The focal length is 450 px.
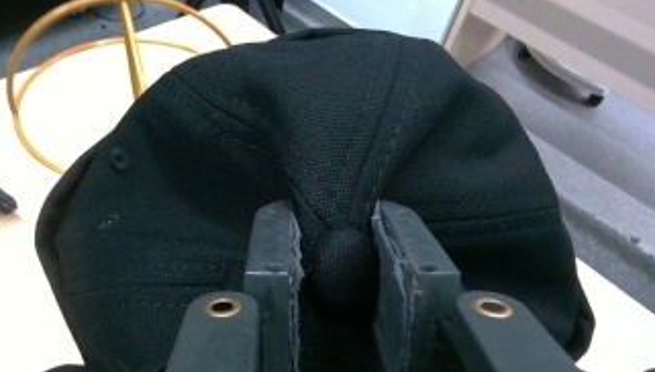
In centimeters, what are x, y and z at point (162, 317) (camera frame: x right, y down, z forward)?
(-4.6, 3.7, 11.9)

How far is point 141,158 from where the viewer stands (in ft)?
0.500

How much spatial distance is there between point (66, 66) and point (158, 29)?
0.150 metres

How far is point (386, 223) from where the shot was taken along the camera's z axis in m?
0.098

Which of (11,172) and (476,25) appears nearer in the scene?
(11,172)

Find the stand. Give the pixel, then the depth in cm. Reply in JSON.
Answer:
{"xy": [109, 56], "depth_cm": 61.1}

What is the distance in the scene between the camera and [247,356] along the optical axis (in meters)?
0.059

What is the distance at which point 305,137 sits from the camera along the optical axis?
0.120m

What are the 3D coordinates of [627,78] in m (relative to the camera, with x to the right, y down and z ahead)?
(0.824, -0.294, 1.296)

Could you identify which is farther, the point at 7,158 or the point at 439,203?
the point at 7,158

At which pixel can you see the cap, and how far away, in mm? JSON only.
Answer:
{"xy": [313, 148], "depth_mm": 118}

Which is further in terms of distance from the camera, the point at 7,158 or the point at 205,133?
the point at 7,158

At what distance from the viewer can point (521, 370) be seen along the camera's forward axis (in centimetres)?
5.8

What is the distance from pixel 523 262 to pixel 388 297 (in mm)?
67

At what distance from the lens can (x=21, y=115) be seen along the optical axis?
51.3 centimetres

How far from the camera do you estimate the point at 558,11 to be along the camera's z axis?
1.315 meters

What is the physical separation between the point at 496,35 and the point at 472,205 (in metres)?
1.982

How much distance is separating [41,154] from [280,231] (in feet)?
1.648

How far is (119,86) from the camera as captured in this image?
575 mm
